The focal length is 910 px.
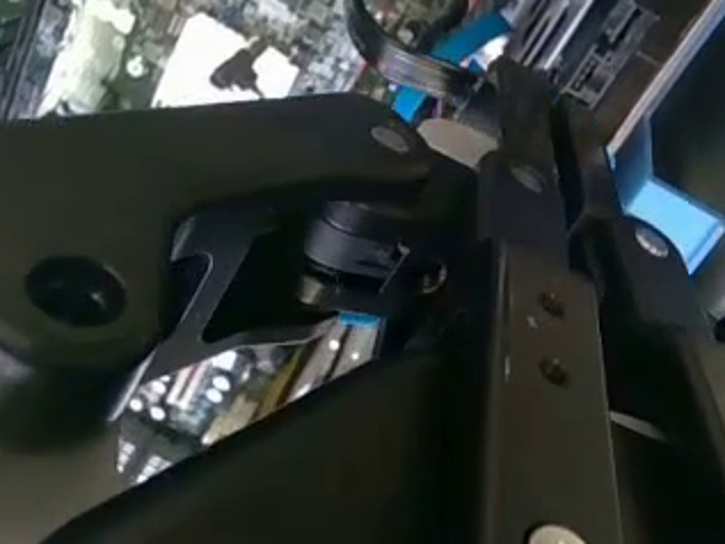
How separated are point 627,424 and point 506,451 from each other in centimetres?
2.6

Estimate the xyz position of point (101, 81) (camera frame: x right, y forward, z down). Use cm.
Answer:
(-10.2, 36.9, -7.6)

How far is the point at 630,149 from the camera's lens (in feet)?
0.670

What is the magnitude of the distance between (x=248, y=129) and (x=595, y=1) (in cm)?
11.1

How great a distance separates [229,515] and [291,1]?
28.7 centimetres

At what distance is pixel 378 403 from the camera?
0.085 m

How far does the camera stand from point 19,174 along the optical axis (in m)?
0.083

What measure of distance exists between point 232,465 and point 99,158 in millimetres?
33

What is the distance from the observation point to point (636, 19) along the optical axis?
0.177 meters

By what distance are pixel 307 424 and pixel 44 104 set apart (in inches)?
13.20

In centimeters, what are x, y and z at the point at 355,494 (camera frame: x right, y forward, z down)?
(0.0, 7.6, 1.8)

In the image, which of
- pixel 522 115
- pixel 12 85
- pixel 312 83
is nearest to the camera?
pixel 522 115

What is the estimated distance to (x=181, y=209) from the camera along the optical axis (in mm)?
88

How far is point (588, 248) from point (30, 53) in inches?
12.00

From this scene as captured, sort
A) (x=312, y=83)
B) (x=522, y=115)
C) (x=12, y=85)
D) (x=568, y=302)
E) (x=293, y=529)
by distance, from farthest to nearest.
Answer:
(x=12, y=85) > (x=312, y=83) > (x=522, y=115) > (x=568, y=302) > (x=293, y=529)

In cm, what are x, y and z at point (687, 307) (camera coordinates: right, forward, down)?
(4.1, 11.1, 0.5)

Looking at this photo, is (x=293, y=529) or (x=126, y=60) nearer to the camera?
(x=293, y=529)

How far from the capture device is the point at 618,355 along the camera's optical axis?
10.8 cm

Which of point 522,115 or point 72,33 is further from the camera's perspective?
point 72,33

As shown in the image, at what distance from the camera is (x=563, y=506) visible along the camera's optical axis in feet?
0.235

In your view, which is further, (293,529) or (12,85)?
(12,85)

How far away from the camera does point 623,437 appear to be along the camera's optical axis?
0.303 ft

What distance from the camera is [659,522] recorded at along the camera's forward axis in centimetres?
8.3
